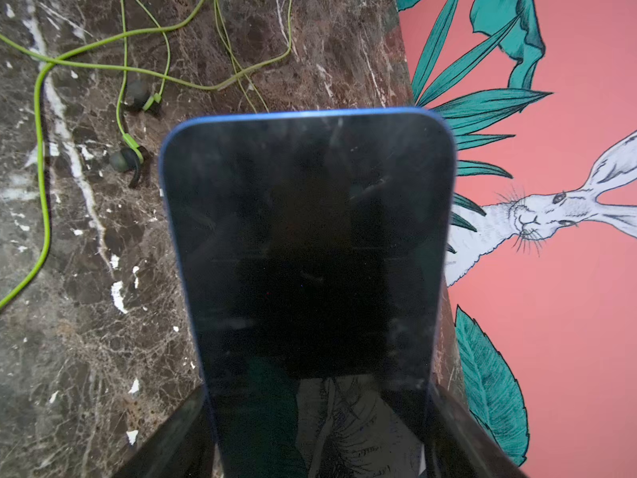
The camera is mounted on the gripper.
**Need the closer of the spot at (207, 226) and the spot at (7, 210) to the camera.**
spot at (207, 226)

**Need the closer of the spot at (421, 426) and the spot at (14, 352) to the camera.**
spot at (421, 426)

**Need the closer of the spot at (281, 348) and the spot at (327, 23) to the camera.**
spot at (281, 348)

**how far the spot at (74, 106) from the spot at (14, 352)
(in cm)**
15.3

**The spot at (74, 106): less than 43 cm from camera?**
Yes.

